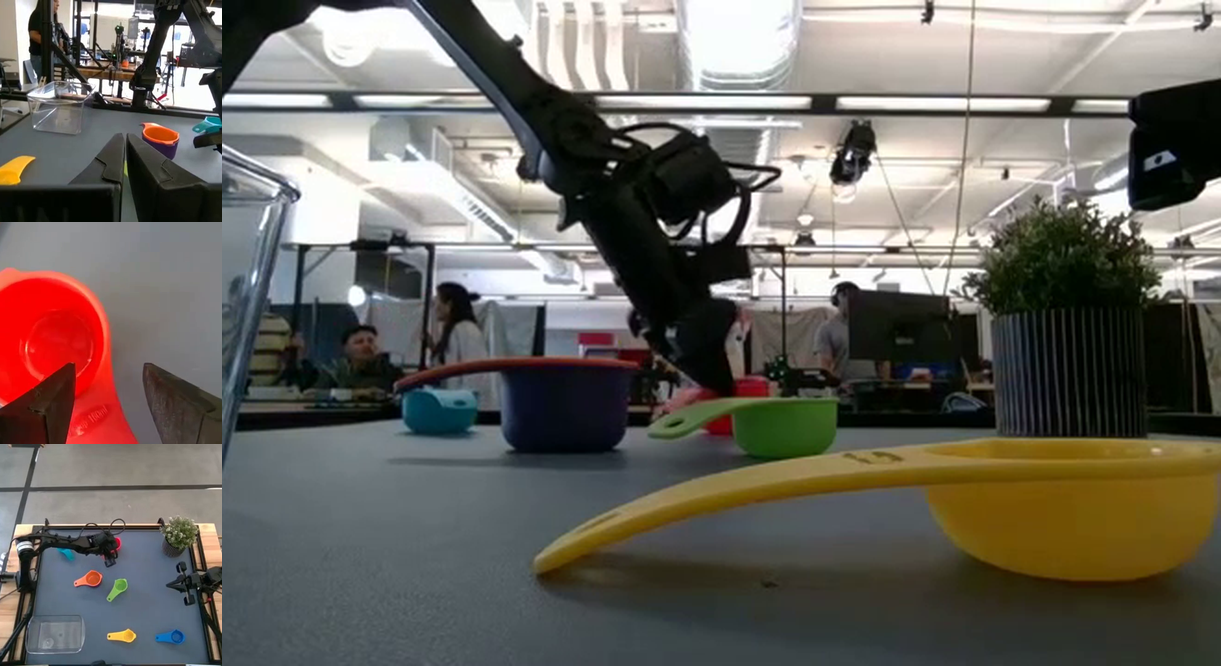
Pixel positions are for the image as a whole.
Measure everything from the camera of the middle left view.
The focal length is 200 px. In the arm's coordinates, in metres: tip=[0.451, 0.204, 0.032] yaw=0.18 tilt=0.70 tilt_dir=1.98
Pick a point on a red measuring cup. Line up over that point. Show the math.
Red measuring cup: pixel (37, 343)
Going straight down, the gripper lands at: (110, 371)
Offset right in the image ≈ -0.049 m
Offset up in the image ≈ 0.021 m
Image right, in the arm's axes = (cos(yaw), sin(yaw)) = (cos(0.18), sin(0.18)) = (0.984, 0.179)
Image up, in the arm's axes = (-sin(yaw), cos(yaw)) = (-0.179, 0.984)
Move = offset right × image right + offset up × image up = -0.049 × (0.984, 0.179) + 0.021 × (-0.179, 0.984) = (-0.052, 0.012) m
Target = tip + move = (0.451, 0.204) + (-0.052, 0.012) = (0.399, 0.216) m
Length of the move = √((-0.052)² + 0.012²) = 0.053 m
Lined up before the move (within 0.02 m)? 0.053 ≥ 0.02, so no
